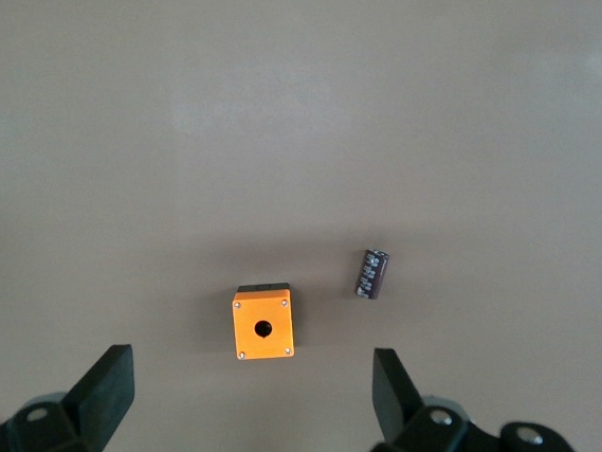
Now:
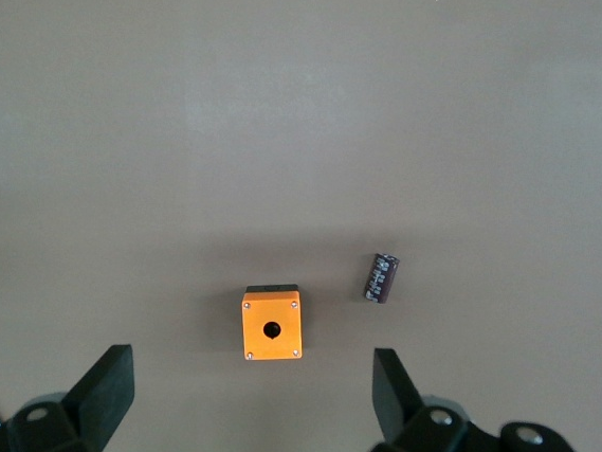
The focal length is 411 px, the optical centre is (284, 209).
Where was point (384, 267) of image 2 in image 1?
[374, 263]
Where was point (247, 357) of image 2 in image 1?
[239, 356]
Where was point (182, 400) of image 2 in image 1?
[177, 401]
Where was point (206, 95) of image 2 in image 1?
[192, 97]
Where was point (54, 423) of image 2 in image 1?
on the gripper
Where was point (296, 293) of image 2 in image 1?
[287, 292]
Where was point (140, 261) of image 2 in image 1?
[131, 264]
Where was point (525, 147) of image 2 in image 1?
[512, 139]
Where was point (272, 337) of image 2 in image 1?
[263, 336]
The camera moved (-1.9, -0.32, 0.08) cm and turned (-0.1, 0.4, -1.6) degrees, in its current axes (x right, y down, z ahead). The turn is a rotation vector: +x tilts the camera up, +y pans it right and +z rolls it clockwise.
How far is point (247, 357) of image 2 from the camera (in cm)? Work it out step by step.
Match in image 1: (239, 356)
Lens distortion: small
With the camera's turn undone = (239, 356) rotated by (0.1, -0.4, 1.6) degrees = (232, 354)
Shift in x = 232 - 247 = -15 px
Pixels from centre = 232 - 284 = -52 px
Depth = (focal length * move right - pixels from centre * move ahead) / shift = (411 * (-1.9) - (-52) * 0.08) / (-15) = (-780.9 - (-4.16)) / (-15) = -776.74 / (-15) = 51.8 cm
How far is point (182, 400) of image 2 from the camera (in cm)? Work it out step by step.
Match in image 1: (177, 401)
Lens distortion: small
With the camera's turn undone = (177, 401) rotated by (0.1, -0.4, 1.6) degrees = (169, 397)
Shift in x = 169 - 182 = -13 px
Pixels from centre = 169 - 284 = -115 px
Depth = (focal length * move right - pixels from centre * move ahead) / shift = (411 * (-1.9) - (-115) * 0.08) / (-13) = (-780.9 - (-9.2)) / (-13) = -771.7 / (-13) = 59.4 cm
